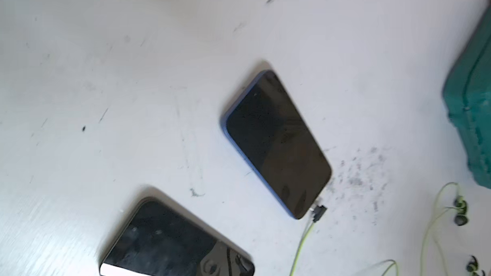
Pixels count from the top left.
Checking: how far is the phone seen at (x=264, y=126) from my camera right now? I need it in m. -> Somewhere near 0.26 m.
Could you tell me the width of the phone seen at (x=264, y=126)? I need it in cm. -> Around 7 cm across.
